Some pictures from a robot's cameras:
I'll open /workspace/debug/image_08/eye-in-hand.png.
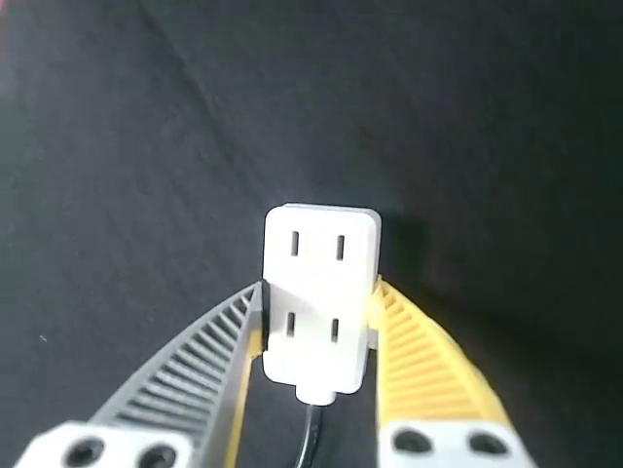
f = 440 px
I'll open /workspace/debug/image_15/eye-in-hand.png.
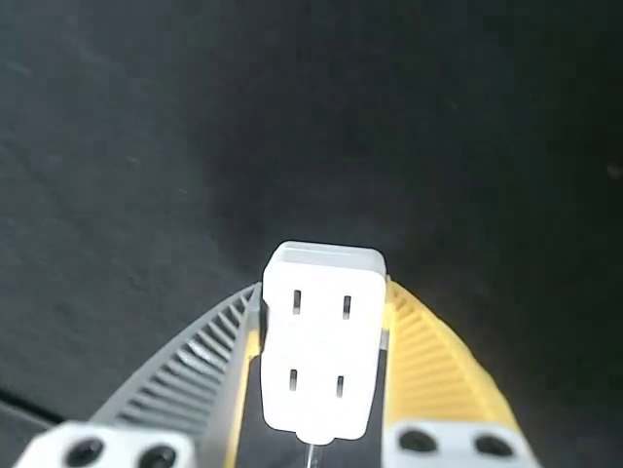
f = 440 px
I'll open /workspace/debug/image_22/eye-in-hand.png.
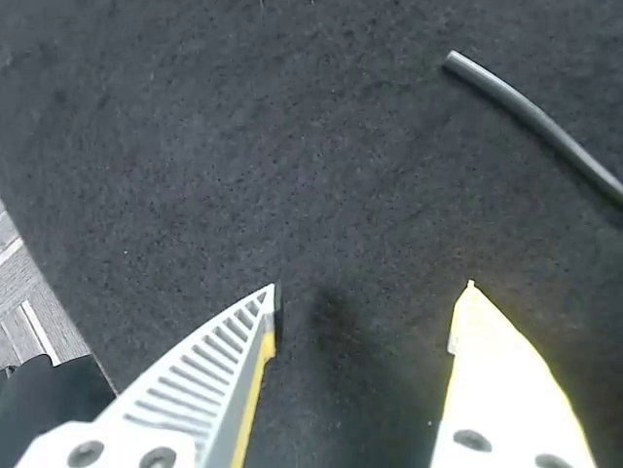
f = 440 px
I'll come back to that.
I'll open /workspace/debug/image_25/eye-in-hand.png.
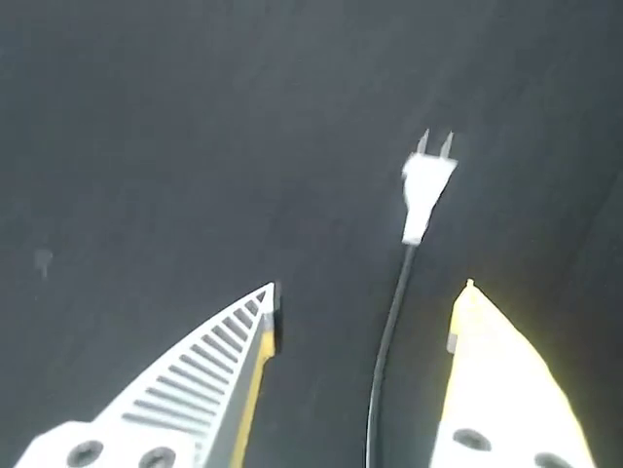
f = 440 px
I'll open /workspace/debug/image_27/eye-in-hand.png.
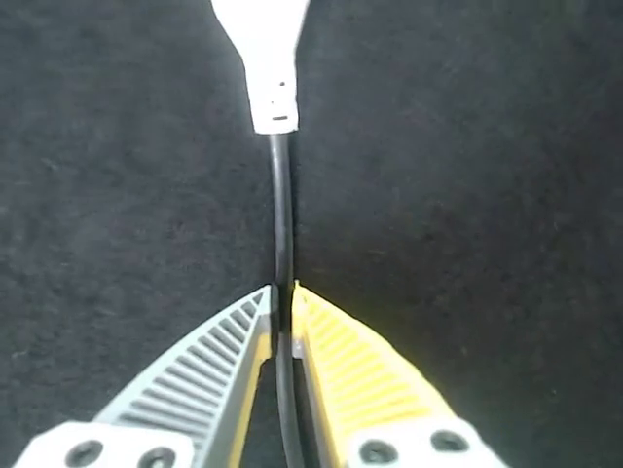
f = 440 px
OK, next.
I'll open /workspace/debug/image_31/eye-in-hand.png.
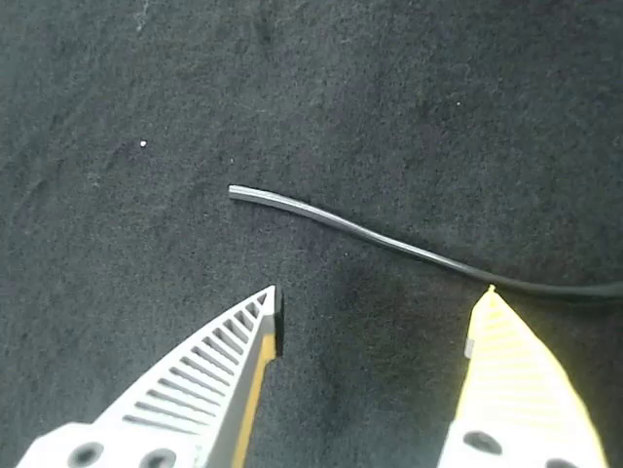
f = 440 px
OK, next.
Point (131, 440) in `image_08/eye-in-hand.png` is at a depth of 0.073 metres.
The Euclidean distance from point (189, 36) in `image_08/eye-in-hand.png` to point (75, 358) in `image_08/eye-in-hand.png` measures 0.156 metres.
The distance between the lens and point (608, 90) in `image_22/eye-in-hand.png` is 0.116 metres.
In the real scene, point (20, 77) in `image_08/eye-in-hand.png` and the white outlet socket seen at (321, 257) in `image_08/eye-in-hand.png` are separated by 0.167 metres, point to point.
